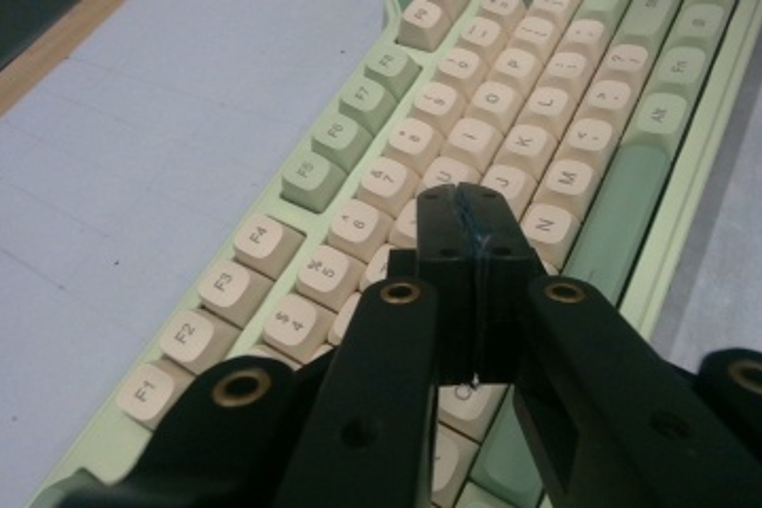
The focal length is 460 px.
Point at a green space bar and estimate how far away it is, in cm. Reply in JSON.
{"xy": [608, 246], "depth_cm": 13.7}
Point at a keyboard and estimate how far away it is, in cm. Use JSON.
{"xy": [555, 100], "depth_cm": 16.4}
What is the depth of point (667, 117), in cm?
15.3
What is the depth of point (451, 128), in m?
0.170
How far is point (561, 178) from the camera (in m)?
0.150
